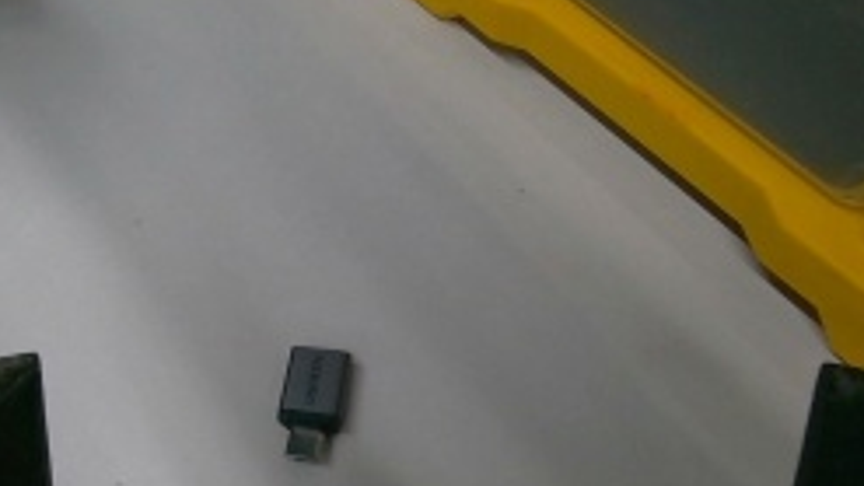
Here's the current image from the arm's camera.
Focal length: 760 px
Query: Judging by the image, how wide do you think the small dark adapter is (millimetres)? A rough figure will do.
Result: Best guess: 14 mm.
Query: How long would the small dark adapter be if I held it up to a ruler (millimetres)? A rough figure will do.
Result: Approximately 26 mm.
